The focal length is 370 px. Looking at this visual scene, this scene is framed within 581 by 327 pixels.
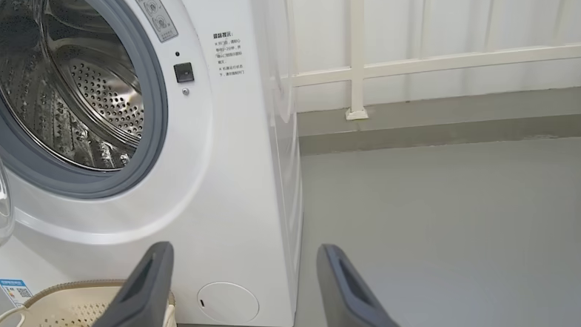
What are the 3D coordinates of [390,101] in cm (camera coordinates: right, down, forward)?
(33.6, -21.0, 137.4)

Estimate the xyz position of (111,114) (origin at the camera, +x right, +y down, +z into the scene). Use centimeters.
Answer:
(-36.8, -10.2, 72.8)

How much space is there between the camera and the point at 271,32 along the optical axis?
19.21 inches

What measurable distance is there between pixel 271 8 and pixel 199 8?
12.3cm

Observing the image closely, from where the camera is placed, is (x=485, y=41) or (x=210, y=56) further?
(x=485, y=41)

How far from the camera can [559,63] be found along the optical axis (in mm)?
1294

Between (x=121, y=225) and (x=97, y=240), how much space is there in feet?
0.176

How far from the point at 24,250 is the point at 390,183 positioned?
876 millimetres

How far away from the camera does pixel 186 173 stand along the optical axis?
1.621 ft

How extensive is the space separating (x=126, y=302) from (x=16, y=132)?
59.9 centimetres

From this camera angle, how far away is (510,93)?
4.411 feet

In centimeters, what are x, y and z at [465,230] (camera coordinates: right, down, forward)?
(36.7, 14.5, 84.3)

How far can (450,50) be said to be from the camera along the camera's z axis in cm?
124.1

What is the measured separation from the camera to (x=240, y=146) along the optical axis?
0.453 m

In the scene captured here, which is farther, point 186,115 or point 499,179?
point 499,179

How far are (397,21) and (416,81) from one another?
22.4cm

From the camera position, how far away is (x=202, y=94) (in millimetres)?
440

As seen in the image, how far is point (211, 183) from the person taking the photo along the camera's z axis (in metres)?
0.480

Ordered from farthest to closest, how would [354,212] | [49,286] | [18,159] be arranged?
[354,212] > [49,286] > [18,159]

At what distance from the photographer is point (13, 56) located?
0.540 meters

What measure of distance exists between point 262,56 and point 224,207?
20.0cm

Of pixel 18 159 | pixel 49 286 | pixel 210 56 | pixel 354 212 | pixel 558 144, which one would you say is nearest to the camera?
pixel 210 56
